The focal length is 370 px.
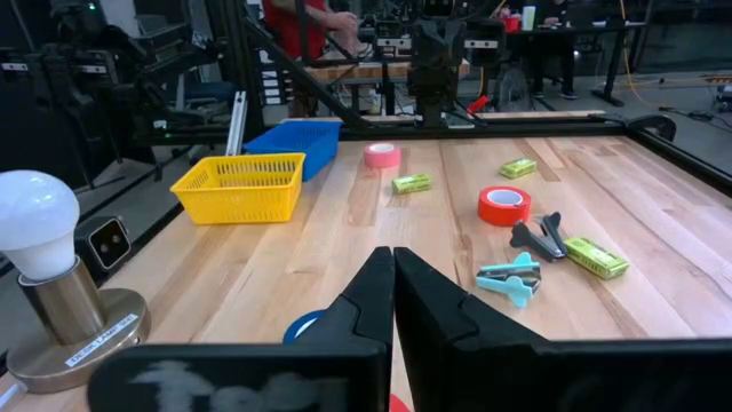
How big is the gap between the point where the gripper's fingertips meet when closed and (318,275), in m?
0.29

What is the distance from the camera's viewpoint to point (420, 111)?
74.3 centimetres

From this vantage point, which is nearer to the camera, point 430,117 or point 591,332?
point 591,332

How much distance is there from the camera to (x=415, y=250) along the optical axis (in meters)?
0.41

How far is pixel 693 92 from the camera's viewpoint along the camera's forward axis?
3.87 metres

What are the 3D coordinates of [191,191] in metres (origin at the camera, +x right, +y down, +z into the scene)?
(-0.212, -0.016, 0.457)

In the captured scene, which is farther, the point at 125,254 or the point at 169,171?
the point at 169,171

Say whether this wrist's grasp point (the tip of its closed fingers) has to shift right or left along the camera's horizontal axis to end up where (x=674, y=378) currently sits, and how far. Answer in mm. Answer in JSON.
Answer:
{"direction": "right", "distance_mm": 18}

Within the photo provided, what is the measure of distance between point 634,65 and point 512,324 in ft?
16.81

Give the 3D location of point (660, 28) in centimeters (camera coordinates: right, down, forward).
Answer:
(306.5, -182.5, 381.6)

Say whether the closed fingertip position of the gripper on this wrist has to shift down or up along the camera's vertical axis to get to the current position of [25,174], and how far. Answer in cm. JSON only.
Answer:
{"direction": "up", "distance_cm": 3.9}

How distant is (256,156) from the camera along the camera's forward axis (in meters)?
0.55

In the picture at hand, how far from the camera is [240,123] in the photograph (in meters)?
0.73

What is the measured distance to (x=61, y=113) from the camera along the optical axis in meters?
0.64

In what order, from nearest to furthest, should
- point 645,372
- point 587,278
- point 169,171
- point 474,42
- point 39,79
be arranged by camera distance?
point 645,372
point 587,278
point 474,42
point 39,79
point 169,171

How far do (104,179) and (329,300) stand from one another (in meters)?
3.75

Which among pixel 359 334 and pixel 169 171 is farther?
pixel 169 171

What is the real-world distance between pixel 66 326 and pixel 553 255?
432mm

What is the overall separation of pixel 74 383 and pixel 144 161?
377.5cm

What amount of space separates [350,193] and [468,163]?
213 millimetres

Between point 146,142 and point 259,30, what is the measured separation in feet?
1.19

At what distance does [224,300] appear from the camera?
1.173 ft

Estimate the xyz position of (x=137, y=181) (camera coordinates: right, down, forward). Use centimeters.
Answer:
(-192.7, -19.9, 315.9)

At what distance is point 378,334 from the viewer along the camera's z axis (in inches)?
2.38

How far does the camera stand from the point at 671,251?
38.3 centimetres

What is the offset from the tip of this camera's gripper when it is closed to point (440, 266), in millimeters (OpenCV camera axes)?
(69, 45, 277)

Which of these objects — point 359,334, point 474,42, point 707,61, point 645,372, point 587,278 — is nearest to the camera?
point 645,372
